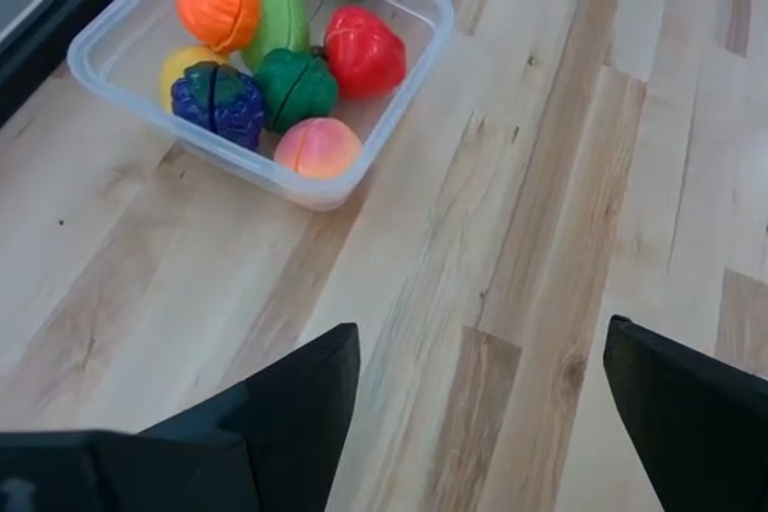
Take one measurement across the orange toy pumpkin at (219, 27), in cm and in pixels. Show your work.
True size ≈ 3.9 cm
Opposite edges: (185, 27), (256, 27)
Apparent size = 256 - 185 = 71 px
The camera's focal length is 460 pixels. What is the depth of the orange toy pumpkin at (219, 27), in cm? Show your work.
Depth = focal length × true size / apparent size = 460 × 3.9 / 71 = 25.3 cm
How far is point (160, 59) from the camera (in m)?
0.29
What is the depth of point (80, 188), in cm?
28.3
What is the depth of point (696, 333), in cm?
31.9
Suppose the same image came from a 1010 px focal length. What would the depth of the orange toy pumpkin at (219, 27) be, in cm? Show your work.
Depth = focal length × true size / apparent size = 1010 × 3.9 / 71 = 55.5 cm
